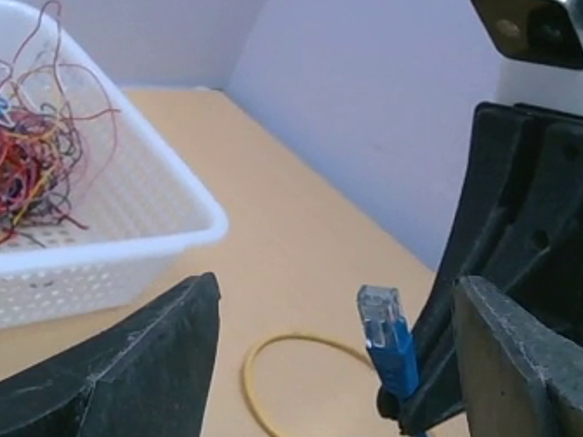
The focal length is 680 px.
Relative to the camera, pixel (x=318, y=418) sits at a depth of 0.547 meters.
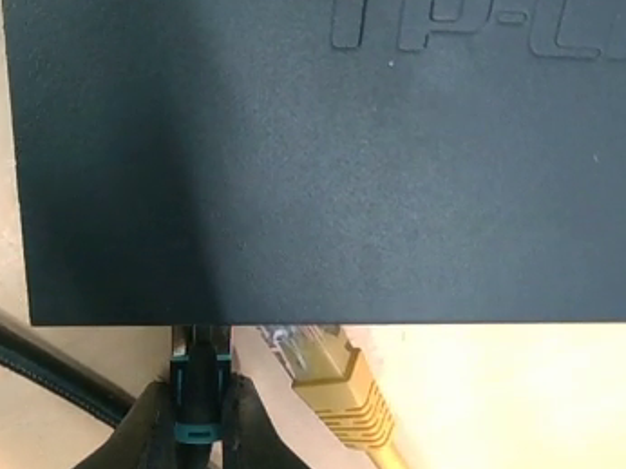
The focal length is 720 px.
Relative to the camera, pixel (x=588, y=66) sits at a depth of 0.107 meters.
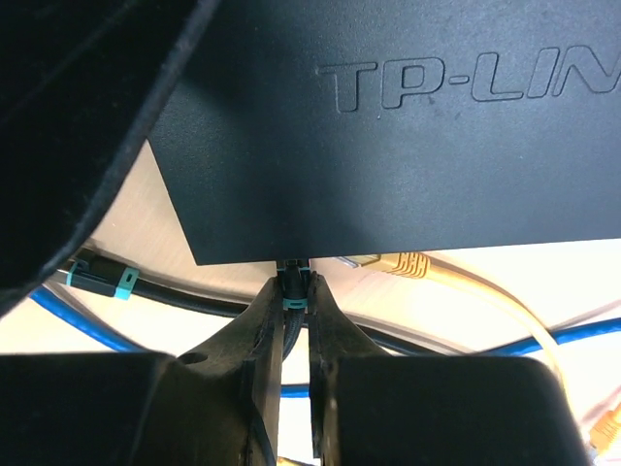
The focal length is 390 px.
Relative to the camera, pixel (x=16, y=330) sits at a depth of 0.173 meters.
